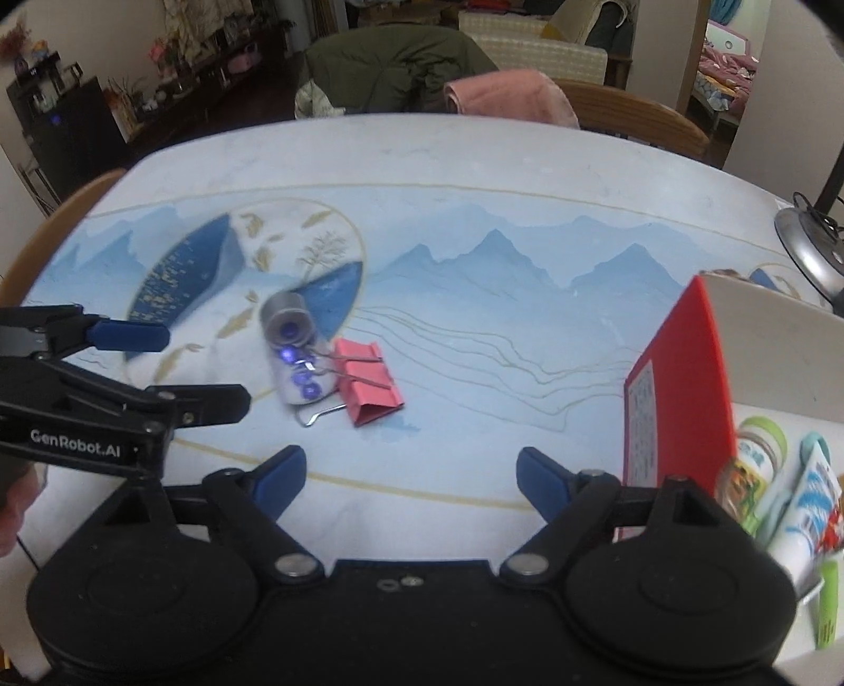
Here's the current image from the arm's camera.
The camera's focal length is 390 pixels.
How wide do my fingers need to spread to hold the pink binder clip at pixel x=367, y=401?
The pink binder clip at pixel x=367, y=401: about 0.034 meters.

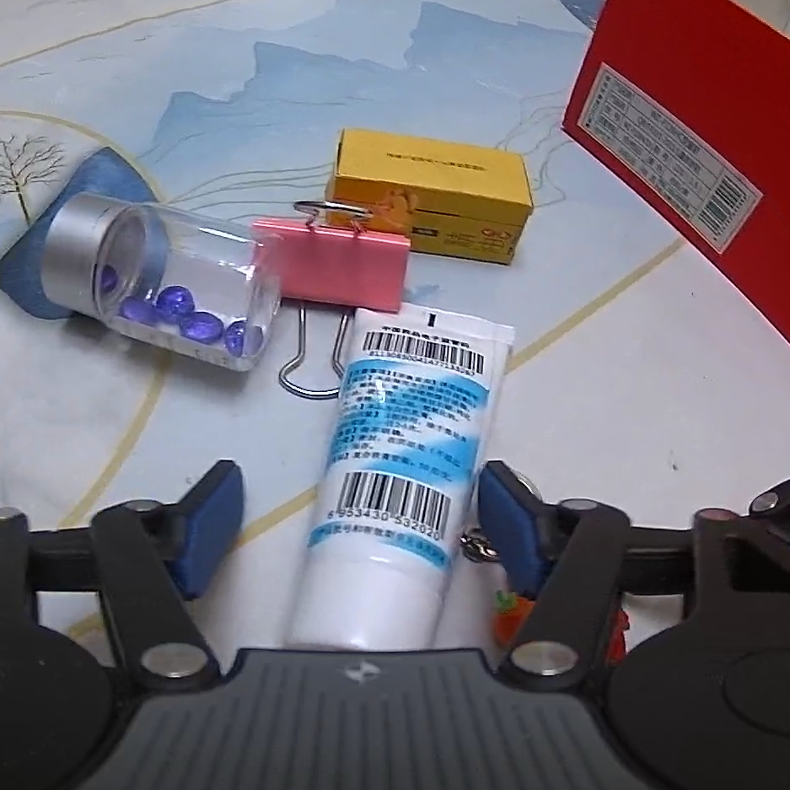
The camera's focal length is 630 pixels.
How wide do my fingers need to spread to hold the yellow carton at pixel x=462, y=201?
The yellow carton at pixel x=462, y=201: about 0.042 meters.

